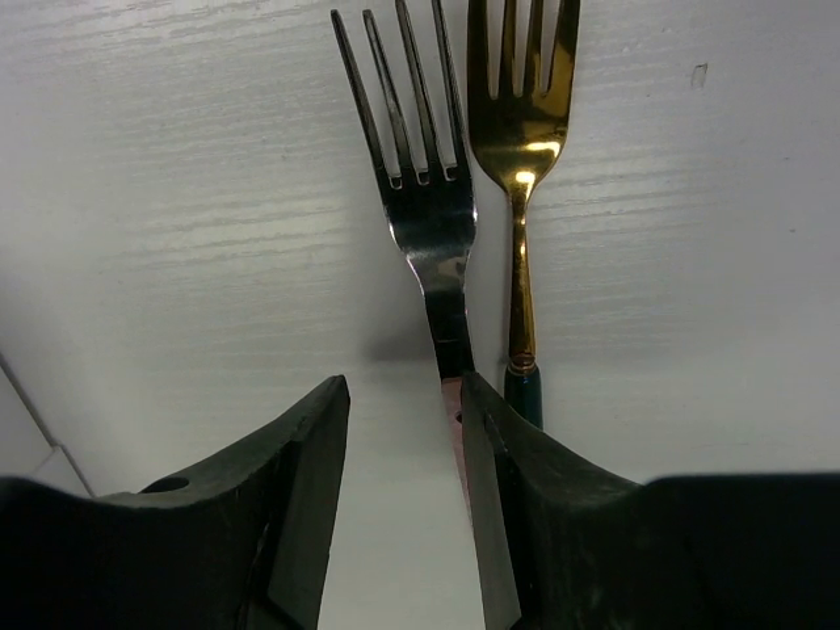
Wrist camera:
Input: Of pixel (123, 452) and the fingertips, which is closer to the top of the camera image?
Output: The fingertips.
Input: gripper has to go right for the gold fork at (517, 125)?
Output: Yes.
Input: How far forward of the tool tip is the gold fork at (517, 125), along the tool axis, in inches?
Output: 1.3 inches.
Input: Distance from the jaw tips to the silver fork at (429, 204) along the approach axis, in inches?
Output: 1.1 inches.
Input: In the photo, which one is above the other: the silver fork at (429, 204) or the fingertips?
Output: The silver fork at (429, 204).
